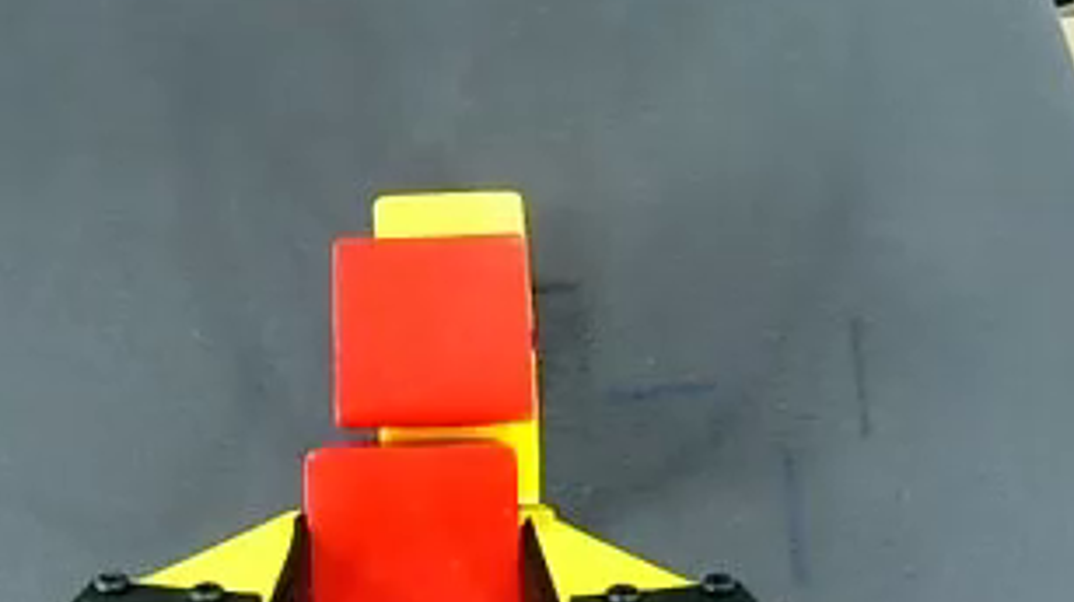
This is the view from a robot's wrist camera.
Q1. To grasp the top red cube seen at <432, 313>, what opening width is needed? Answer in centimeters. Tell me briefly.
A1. The width of the top red cube seen at <432, 313> is 3 cm.

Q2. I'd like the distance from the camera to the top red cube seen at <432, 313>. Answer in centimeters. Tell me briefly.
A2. Along the camera's viewing axis, the top red cube seen at <432, 313> is 11 cm out.

